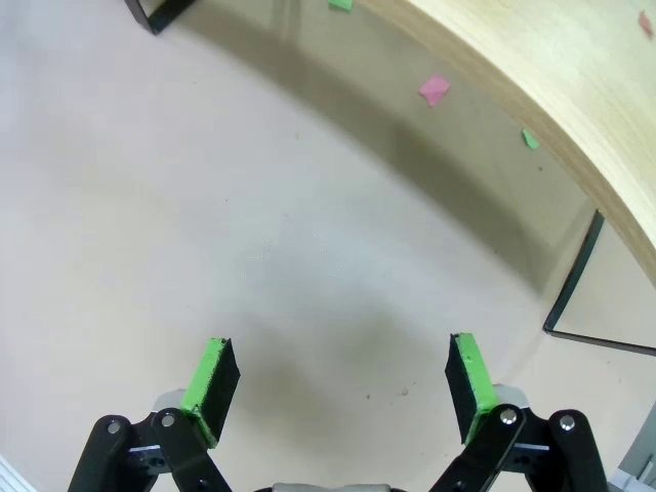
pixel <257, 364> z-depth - 9.5 in
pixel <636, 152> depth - 4.0 in
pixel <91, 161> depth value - 9.2 in
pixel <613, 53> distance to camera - 4.0 in
